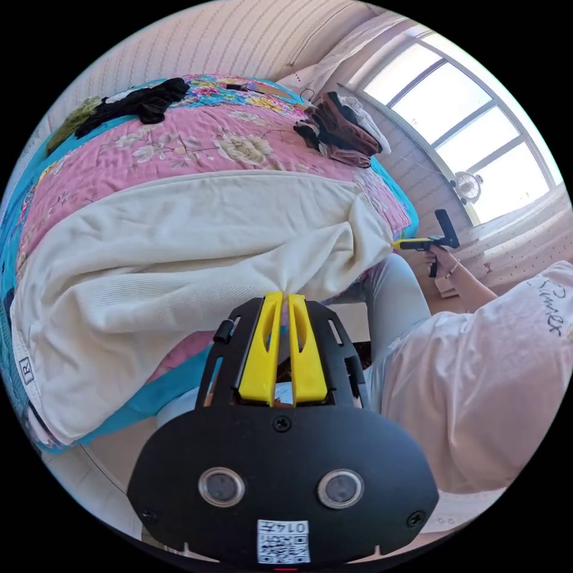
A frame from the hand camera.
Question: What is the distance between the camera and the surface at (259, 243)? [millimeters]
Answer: roughly 268 mm

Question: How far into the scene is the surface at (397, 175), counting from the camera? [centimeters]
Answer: roughly 106.9 cm

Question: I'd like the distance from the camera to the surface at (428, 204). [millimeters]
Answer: roughly 1010 mm

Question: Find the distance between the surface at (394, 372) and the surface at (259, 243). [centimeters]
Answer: roughly 31.5 cm

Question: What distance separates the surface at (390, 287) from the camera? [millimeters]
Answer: roughly 447 mm

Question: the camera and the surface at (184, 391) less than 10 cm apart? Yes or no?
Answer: no

